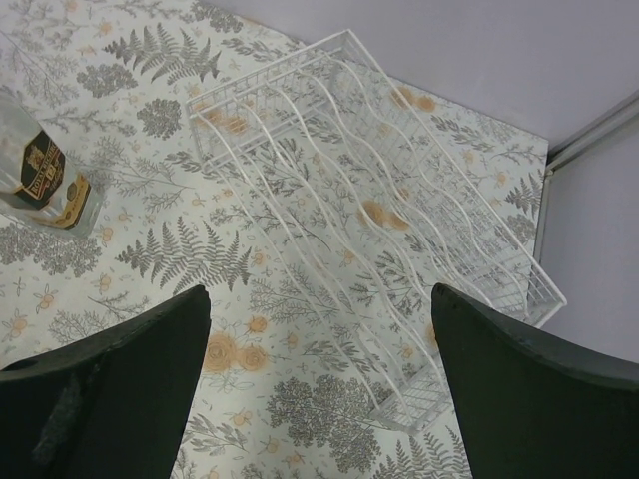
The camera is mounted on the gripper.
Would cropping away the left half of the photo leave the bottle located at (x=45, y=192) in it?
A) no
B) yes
A)
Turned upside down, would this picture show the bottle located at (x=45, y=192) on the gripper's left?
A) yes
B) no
B)
